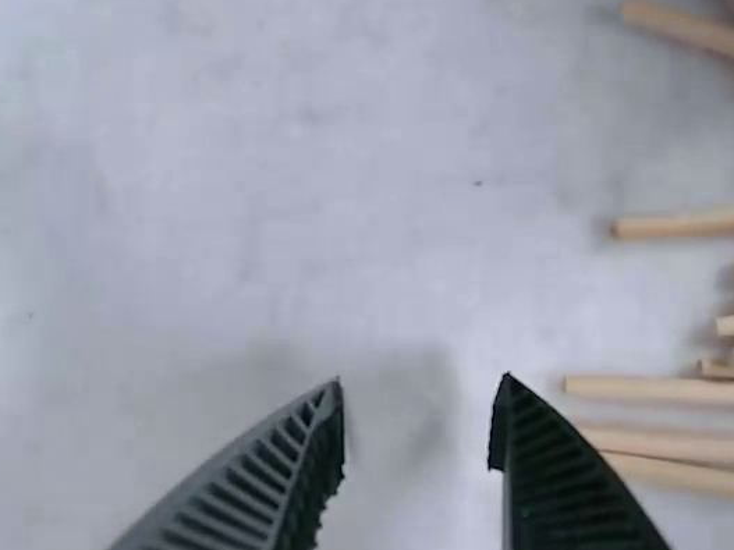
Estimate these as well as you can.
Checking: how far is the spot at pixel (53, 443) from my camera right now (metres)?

0.140 metres

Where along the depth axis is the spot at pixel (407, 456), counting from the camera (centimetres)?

13.6 centimetres

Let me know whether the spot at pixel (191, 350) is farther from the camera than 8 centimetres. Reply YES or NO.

YES

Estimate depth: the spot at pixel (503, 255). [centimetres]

13.8 centimetres

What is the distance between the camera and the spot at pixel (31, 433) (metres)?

0.140 metres

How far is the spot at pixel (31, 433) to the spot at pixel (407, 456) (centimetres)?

8.3 centimetres

